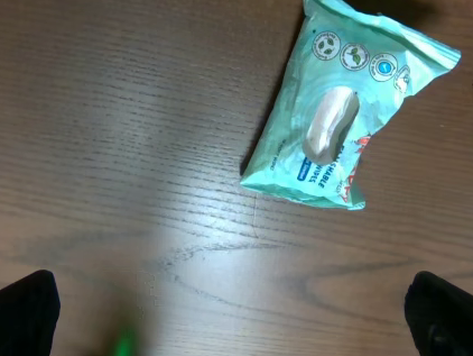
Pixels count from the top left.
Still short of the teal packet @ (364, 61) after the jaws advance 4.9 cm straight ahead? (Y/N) Y.
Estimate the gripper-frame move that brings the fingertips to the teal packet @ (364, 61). Go 6.7 cm right, 3.8 cm up and 11.4 cm forward.
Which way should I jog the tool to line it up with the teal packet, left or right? Right, I think.
